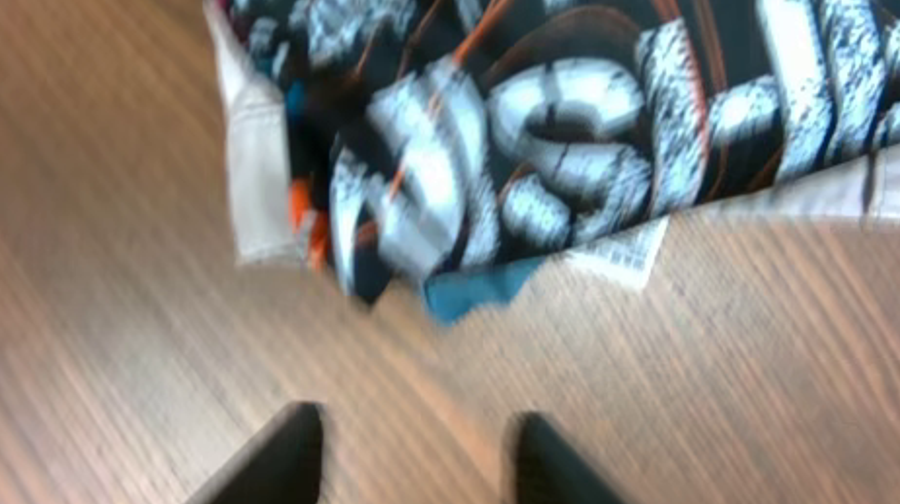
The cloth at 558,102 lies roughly 8 cm from the fingertips.
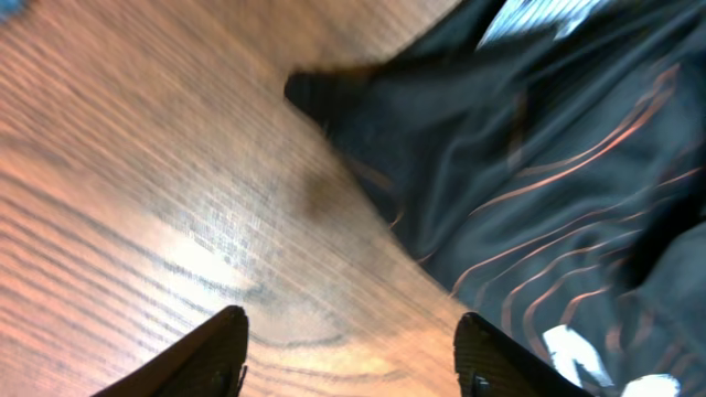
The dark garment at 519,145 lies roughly 8 cm from the fingertips.
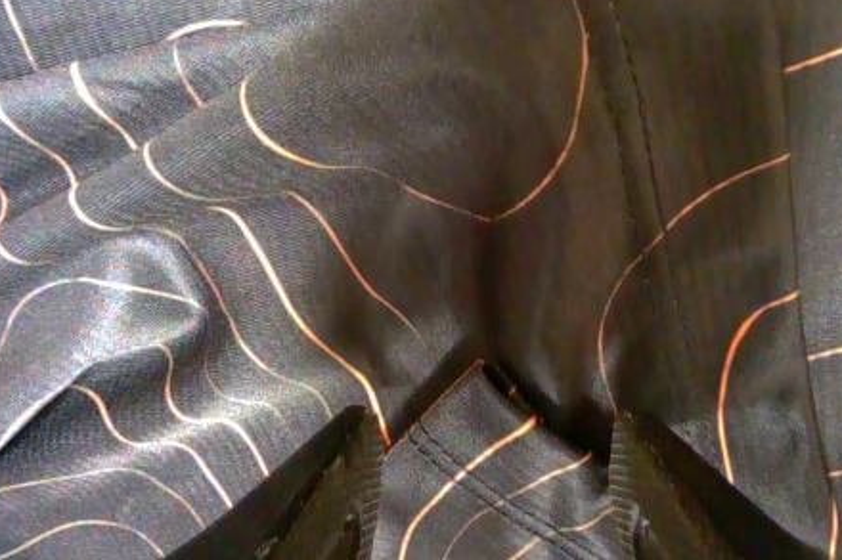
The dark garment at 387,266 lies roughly 3 cm from the fingertips.
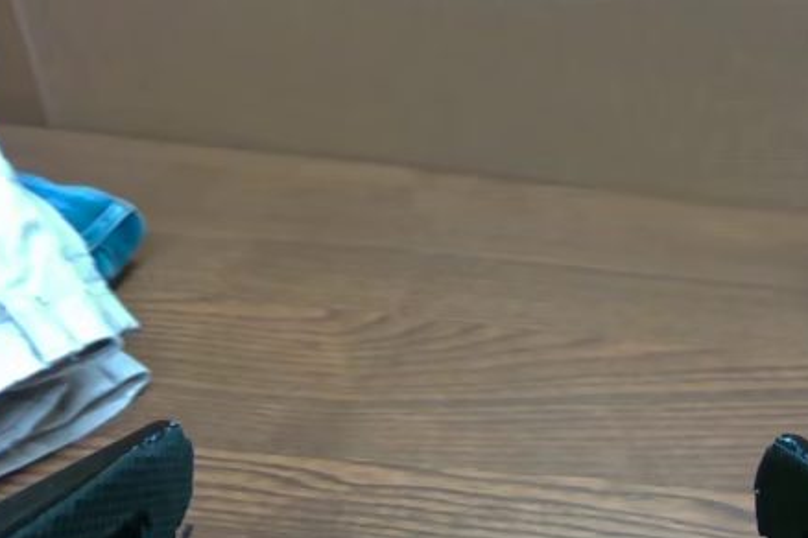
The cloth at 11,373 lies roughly 24 cm from the fingertips.
